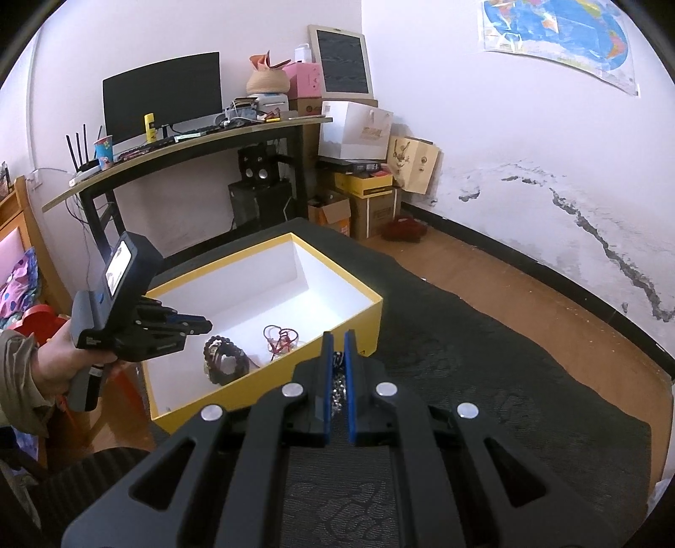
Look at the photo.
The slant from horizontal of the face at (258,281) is 90°.
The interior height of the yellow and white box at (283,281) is 105 mm.
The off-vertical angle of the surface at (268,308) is 87°.
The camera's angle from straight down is 54°.
